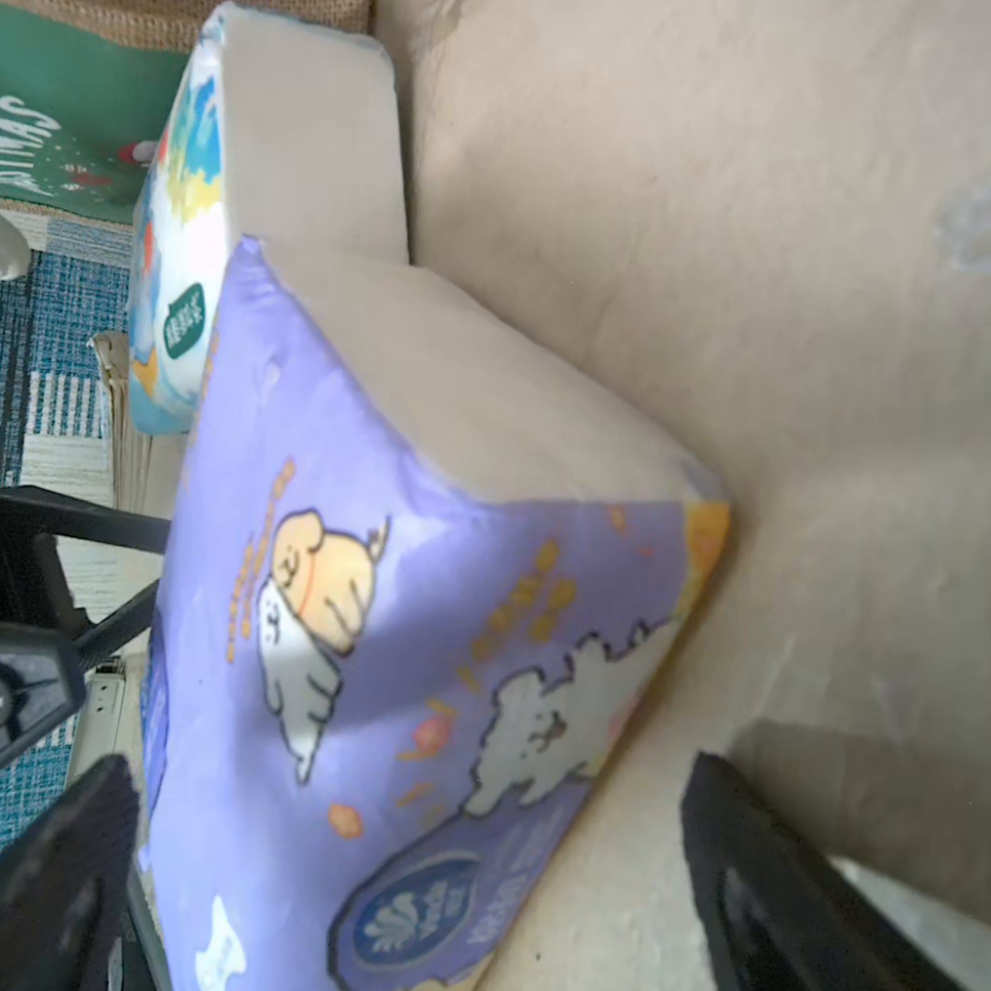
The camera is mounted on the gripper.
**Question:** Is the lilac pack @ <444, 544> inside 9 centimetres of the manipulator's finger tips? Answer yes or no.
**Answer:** Yes

